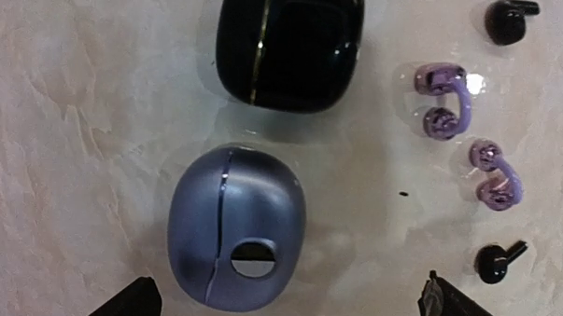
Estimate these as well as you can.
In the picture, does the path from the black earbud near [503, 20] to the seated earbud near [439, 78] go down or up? down
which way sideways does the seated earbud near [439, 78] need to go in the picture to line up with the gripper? left
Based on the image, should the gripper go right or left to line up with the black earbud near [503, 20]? right
